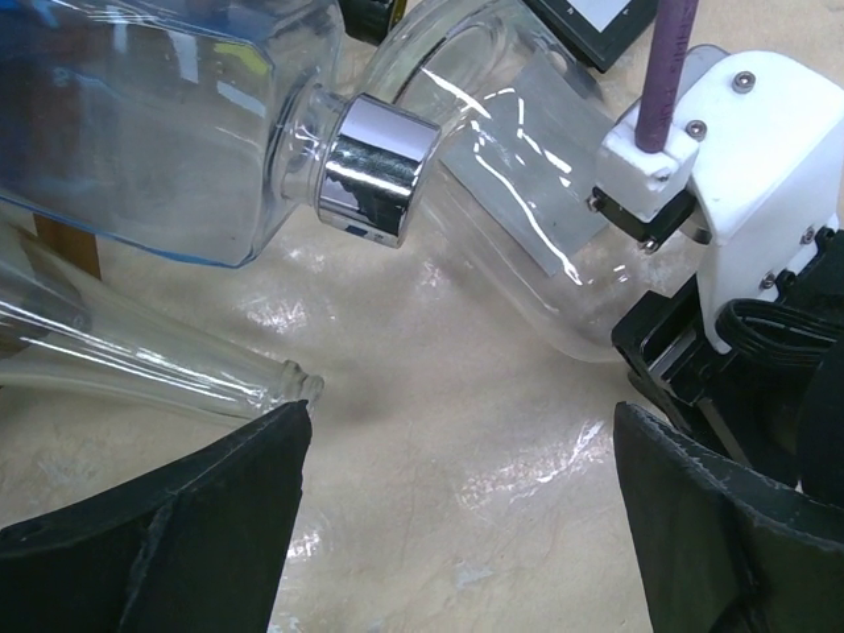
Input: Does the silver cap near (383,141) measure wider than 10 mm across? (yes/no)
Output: Yes
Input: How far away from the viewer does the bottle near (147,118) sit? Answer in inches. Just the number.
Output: 4.7
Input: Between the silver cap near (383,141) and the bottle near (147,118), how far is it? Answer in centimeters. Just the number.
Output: 5.0
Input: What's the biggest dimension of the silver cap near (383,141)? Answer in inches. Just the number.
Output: 1.2
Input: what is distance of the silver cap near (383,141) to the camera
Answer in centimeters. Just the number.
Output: 13.0
